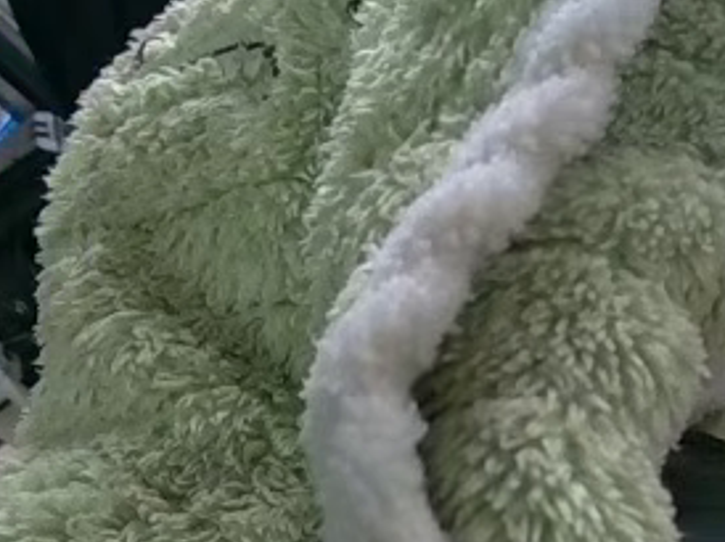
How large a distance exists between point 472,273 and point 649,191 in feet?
0.043

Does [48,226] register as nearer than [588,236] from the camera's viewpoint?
No

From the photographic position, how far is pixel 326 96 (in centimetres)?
10.0

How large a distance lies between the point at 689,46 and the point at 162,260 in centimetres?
5.8

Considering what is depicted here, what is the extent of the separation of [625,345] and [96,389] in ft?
0.203

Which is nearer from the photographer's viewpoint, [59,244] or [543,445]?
[543,445]

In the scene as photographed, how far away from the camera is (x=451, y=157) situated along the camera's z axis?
0.227ft

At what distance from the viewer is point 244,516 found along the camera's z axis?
9.3 centimetres

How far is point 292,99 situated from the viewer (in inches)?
4.04

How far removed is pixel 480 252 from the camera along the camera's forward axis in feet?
0.203

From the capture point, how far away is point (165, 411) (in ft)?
0.332

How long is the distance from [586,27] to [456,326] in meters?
0.021

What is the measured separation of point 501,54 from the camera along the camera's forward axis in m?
0.072

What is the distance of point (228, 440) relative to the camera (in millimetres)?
99

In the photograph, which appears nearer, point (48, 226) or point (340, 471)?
point (340, 471)

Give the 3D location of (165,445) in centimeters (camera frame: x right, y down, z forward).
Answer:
(-1.9, 1.7, 10.0)

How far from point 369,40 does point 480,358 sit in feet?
0.120

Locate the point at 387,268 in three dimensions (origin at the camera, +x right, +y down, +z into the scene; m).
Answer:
(0.002, 0.000, 0.062)

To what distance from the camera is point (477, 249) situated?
0.203 ft

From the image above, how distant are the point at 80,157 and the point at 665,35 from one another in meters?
0.067

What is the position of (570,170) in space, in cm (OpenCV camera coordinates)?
(1.3, -0.6, 6.7)
